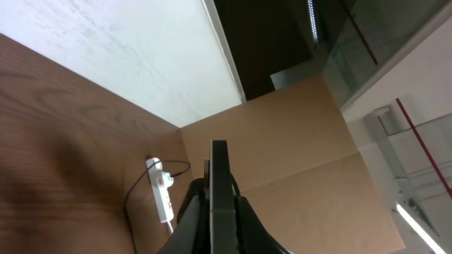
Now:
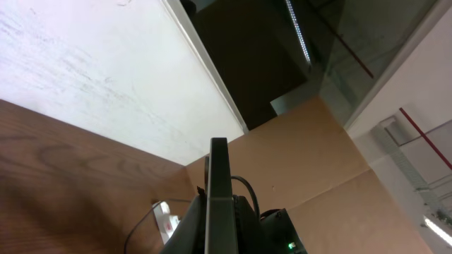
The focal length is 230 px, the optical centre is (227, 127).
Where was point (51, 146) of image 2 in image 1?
[51, 89]
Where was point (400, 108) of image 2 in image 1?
[396, 98]
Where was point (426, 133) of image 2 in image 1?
[416, 126]
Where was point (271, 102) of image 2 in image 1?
[271, 76]
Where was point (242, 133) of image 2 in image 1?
[240, 102]
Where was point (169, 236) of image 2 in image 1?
[159, 190]
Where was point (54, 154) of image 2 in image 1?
[54, 97]
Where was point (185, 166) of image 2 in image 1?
[179, 128]
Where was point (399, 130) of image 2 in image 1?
[391, 121]
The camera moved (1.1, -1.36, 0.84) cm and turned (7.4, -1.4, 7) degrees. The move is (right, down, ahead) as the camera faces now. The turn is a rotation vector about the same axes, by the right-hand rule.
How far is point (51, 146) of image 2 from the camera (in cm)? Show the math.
In image 1: (51, 89)
Lens distortion: small
Without the rotation = (51, 89) rotated by (-7.4, 1.4, -7) degrees = (59, 140)
Shift in x = 59 − 51 = 8 px, too small to triangulate
Estimated depth ≈ 48.0 cm
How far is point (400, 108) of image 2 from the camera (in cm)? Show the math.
In image 1: (396, 98)
Lens distortion: small
Without the rotation = (396, 98) rotated by (-7.4, 1.4, -7) degrees = (399, 107)
Shift in x = 399 − 400 = -1 px, too small to triangulate
Estimated depth ≈ 238.6 cm
